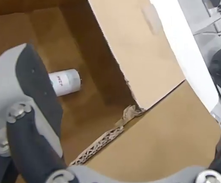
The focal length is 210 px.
farther item, the spot at (167, 141) vs the white cylindrical bottle at (66, 82)	white cylindrical bottle at (66, 82)
measured distance the white cylindrical bottle at (66, 82) to the spot at (90, 121) (millimeters)	95
camera depth of the spot at (148, 147) (millimeters)	255
measured depth of the spot at (33, 151) (millimeters)	75
the spot at (181, 35) compared to the spot at (102, 114), nearer	spot at (102, 114)
farther item, the spot at (211, 53) vs the spot at (90, 121)	spot at (211, 53)
